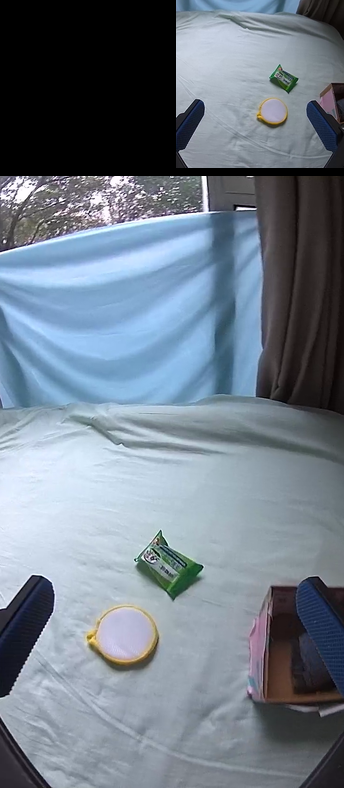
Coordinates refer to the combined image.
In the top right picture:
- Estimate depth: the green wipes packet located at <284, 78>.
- It's roughly 0.467 meters from the lens.
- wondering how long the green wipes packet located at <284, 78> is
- That's around 0.104 meters.
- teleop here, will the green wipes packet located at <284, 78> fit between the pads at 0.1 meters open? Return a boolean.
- true
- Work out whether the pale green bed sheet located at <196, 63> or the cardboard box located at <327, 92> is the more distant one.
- It's the pale green bed sheet.
